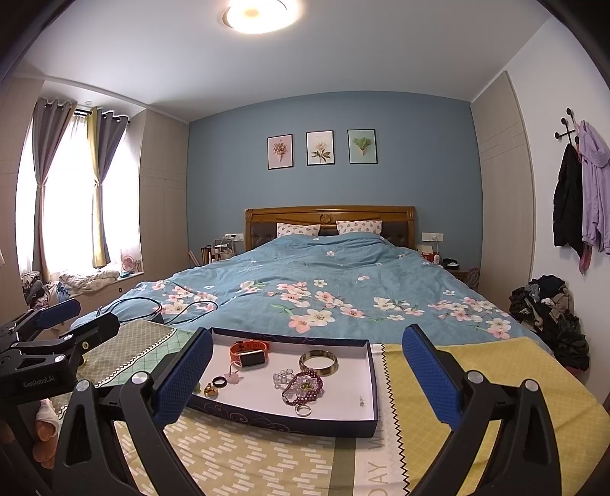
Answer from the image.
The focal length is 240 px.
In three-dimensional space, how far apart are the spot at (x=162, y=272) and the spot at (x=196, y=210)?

Straight-line distance, the spot at (x=162, y=272) to the spot at (x=196, y=210): 0.93 meters.

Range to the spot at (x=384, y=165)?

The image puts the spot at (x=384, y=165) at a depth of 2.22 meters.

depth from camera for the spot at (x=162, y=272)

The estimated depth of the spot at (x=162, y=272) from the camera is 2.44 meters.

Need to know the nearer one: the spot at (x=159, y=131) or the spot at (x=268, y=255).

Between the spot at (x=268, y=255) and the spot at (x=159, y=131), the nearer to the camera turns out to be the spot at (x=268, y=255).

